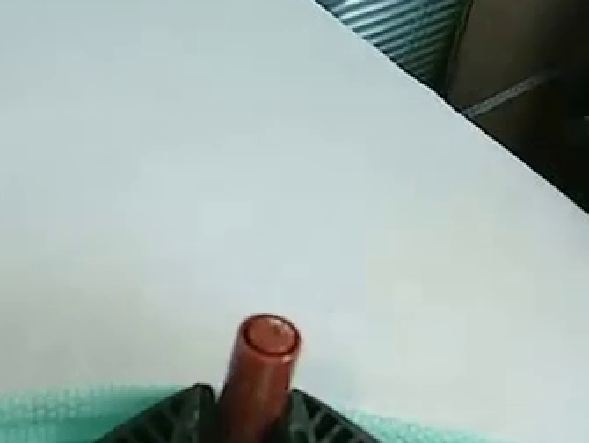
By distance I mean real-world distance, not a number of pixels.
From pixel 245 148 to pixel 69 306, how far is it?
0.12 metres

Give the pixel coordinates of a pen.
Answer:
[266,359]

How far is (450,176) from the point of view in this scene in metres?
0.41

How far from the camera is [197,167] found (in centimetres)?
38.5

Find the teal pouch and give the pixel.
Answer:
[41,431]

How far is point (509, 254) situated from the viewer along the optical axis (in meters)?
0.39

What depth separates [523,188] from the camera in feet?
1.36

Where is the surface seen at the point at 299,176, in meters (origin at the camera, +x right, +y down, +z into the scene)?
(0.003, -0.022, 0.394)

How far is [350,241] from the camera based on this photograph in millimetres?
377

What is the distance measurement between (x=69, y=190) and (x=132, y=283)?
0.06 meters

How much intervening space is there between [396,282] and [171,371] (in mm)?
114

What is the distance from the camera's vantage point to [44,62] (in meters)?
0.41

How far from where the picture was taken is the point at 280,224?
1.230ft

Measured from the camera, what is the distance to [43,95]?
1.287 feet

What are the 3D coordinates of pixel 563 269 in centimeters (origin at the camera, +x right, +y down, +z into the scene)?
(13.1, 2.4, 38.9)

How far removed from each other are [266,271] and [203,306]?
0.114 ft
